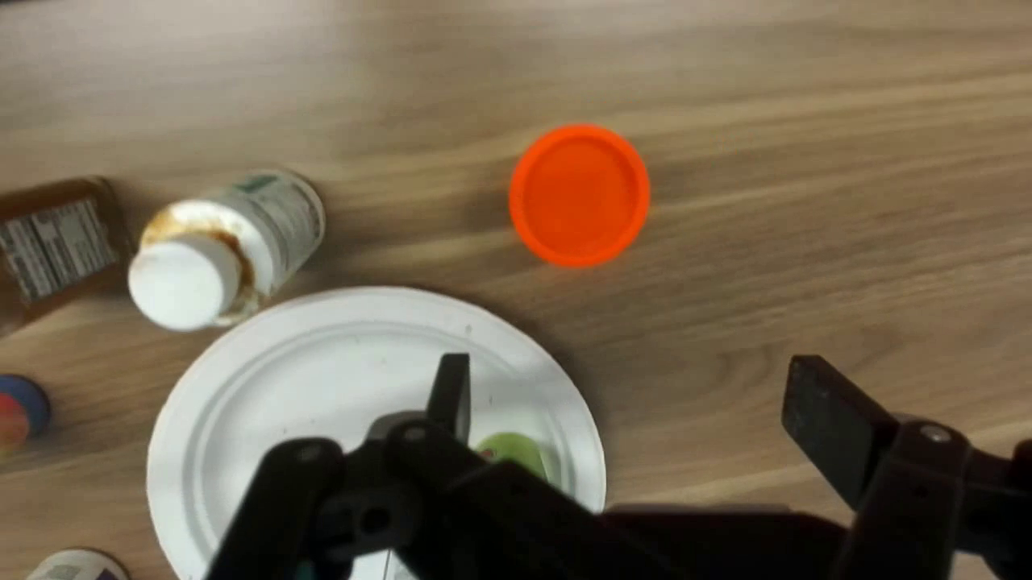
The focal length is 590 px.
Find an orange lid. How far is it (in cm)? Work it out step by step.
Position in the image: (578, 188)
Edge pixels: (579, 125), (579, 266)
Apparent size = 266 − 125 = 141 px
Actual size ≈ 5.0 cm
Distance = focal length × actual size ÷ apparent size = 590 × 5.0 ÷ 141 = 20.9 cm
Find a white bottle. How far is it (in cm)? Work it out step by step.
Position in the image: (227, 242)
Edge pixels: (207, 198), (251, 314)
Apparent size = √((251 − 207)² + (314 − 198)²) = 124 px
Actual size ≈ 3.9 cm
Distance = focal length × actual size ÷ apparent size = 590 × 3.9 ÷ 124 = 18.6 cm
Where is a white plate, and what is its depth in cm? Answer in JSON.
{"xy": [324, 365], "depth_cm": 28.2}
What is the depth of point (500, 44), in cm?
24.5
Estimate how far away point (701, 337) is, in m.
0.297
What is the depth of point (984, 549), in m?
0.114
